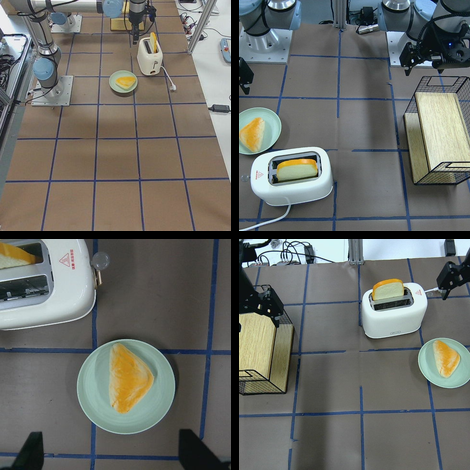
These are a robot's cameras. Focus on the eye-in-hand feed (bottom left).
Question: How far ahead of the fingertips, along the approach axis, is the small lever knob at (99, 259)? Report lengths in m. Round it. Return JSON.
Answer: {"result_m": 0.16}

